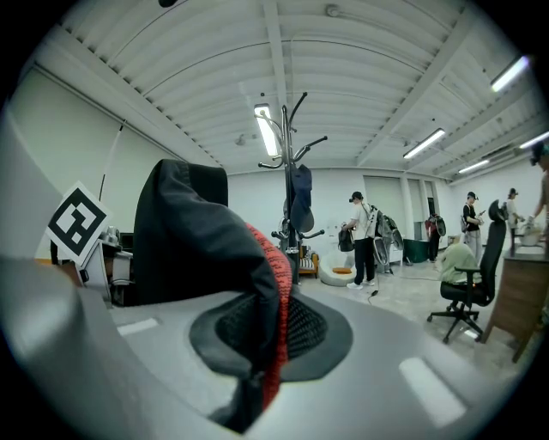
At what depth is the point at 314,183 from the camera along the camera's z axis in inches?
129.98

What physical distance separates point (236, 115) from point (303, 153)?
207.8cm

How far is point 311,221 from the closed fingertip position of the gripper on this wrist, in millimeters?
529

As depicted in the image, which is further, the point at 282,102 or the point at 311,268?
the point at 311,268

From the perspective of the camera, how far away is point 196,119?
1.67 meters

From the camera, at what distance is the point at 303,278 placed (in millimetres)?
2580

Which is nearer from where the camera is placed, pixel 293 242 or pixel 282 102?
pixel 293 242

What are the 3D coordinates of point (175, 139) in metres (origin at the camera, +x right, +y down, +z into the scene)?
(-1.873, -1.497, 1.833)

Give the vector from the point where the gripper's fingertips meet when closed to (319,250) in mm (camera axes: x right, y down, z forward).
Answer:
(1062, 687, 2860)

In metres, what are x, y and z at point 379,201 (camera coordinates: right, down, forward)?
(2.964, -0.516, 3.088)

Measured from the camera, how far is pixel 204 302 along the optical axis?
6.3 cm

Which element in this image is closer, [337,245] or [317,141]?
[317,141]

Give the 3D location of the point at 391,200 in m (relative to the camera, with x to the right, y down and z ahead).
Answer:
(3.431, -0.561, 3.049)

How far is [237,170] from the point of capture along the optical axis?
350.3cm

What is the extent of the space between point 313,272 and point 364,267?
3.368 feet

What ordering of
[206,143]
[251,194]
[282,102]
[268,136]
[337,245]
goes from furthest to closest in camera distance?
[251,194] > [337,245] > [206,143] > [268,136] > [282,102]

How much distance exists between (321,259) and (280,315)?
2.76 metres

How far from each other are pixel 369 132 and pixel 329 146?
91.7 centimetres

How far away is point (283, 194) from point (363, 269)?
250.0 centimetres

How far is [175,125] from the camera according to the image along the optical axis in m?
1.67

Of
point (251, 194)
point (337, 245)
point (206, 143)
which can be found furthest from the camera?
point (251, 194)

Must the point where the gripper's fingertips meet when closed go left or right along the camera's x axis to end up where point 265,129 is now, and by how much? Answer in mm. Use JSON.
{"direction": "left", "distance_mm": 140}

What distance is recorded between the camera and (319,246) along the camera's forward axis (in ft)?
9.80

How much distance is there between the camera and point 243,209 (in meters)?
3.44

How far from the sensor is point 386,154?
254.5 centimetres

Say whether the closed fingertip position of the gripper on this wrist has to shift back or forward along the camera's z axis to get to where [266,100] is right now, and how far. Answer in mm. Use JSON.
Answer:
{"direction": "forward", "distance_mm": 1359}

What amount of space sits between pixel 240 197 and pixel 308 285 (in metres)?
2.73
